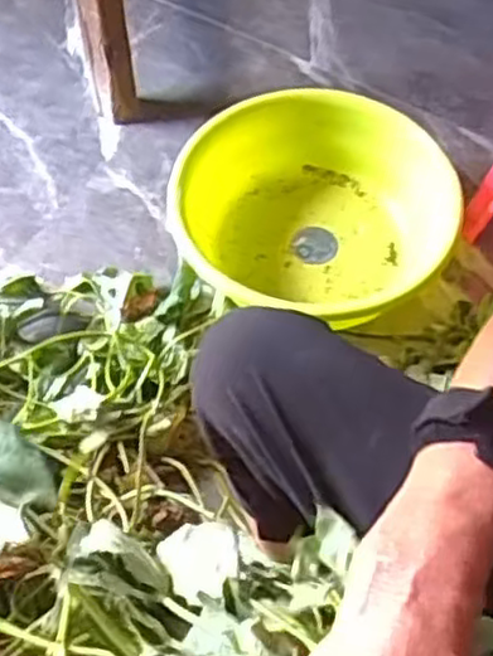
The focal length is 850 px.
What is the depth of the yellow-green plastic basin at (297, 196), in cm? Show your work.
Opposite edges: (166, 211), (464, 211)
Real span ~ 40.1 cm
Apparent span = 464 - 166 = 298 px
Distance = focal length * real span / apparent span = 850 * 40.1 / 298 = 114.4 cm
